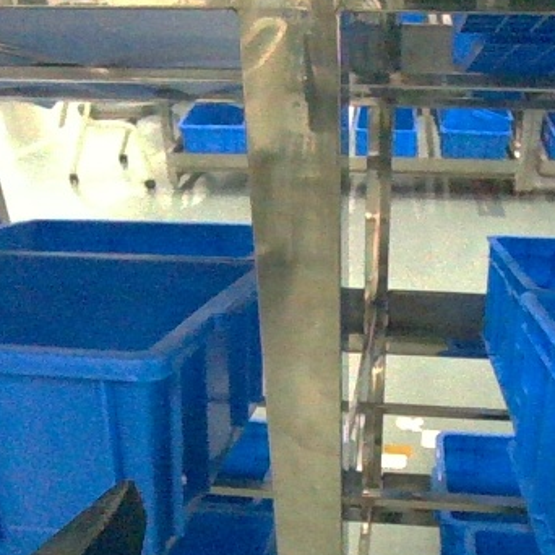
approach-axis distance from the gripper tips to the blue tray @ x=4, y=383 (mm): 291
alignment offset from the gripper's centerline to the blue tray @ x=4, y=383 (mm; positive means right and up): [-244, -167]
